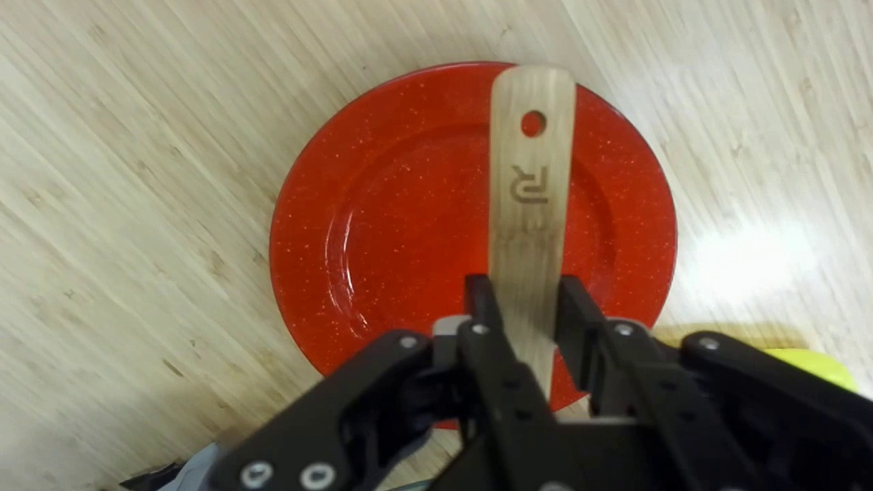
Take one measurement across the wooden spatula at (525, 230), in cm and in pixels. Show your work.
Real span ≈ 2.3 cm
Edge pixels: (489, 229), (564, 232)
Span in pixels = √((564 - 489)² + (232 - 229)²) = 75 px
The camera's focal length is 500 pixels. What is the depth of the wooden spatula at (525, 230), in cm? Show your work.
Distance from the camera = focal length × real span / span in pixels = 500 × 2.3 / 75 = 15.3 cm
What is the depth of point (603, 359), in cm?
12.3
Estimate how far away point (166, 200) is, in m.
0.328
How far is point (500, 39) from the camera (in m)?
0.286
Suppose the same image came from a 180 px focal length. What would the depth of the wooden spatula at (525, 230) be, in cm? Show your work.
Distance from the camera = focal length × real span / span in pixels = 180 × 2.3 / 75 = 5.5 cm
